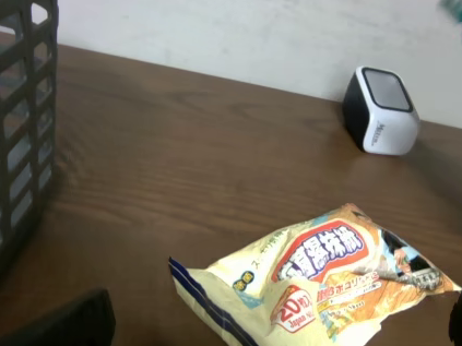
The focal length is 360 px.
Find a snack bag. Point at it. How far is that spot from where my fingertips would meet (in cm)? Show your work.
Where the fingertips would meet: pixel (276, 310), depth ≈ 9.5 cm
Snack bag: pixel (275, 310), depth ≈ 23.4 cm
Ahead = object depth - fingertip depth = 23.4 - 9.5 = 13.9 cm
Right of the fingertips ≈ -0.2 cm
Down from the fingertips ≈ 4.9 cm
Distance = √(ahead² + right² + down²) = √(13.9² + (-0.2)² + 4.9²) = 14.7 cm
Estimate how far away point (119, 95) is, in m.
0.456
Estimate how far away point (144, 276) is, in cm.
26.8
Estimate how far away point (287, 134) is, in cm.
49.7
